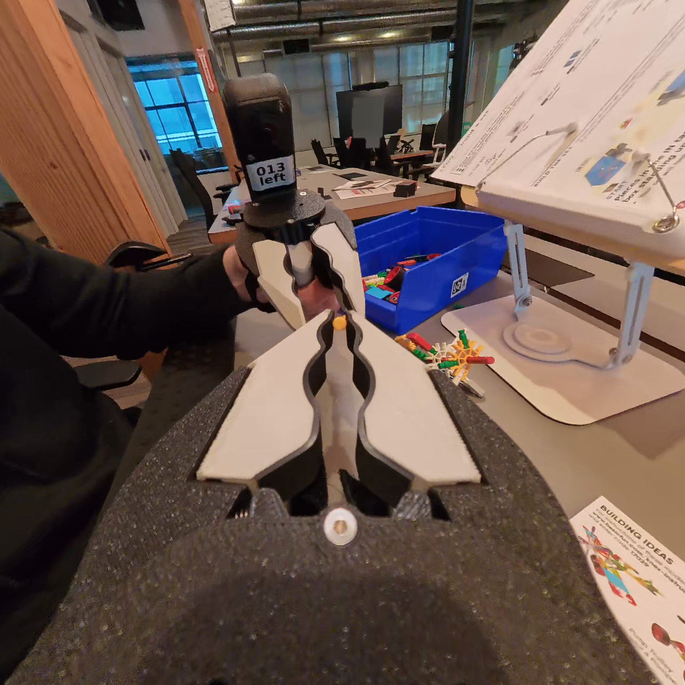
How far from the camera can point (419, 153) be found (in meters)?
3.877

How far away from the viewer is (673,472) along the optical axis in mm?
228

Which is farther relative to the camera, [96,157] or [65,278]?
[96,157]

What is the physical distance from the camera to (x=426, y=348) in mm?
303

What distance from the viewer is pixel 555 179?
0.280m

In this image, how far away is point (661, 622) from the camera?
0.161 m

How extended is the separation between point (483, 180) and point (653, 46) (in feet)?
0.517

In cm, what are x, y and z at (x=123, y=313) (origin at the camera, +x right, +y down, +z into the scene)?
(-30.7, -4.0, 40.4)

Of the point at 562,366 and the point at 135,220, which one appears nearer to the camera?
the point at 562,366

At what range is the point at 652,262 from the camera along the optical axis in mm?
200

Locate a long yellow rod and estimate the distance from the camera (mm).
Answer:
(339, 323), 138 mm

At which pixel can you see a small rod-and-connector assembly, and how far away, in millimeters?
[452, 356], 255 millimeters

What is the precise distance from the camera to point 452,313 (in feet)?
1.450

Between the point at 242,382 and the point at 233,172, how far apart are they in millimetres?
5359

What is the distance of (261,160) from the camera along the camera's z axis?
0.749ft

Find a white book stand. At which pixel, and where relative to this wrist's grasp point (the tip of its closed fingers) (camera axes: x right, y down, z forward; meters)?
[556, 370], offset (0.241, 0.047, 0.173)

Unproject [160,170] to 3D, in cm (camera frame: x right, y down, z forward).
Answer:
(-305.7, -290.1, 483.3)

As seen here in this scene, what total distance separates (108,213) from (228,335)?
0.463 m

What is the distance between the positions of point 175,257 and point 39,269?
0.349 m

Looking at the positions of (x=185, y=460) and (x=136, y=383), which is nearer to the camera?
(x=185, y=460)
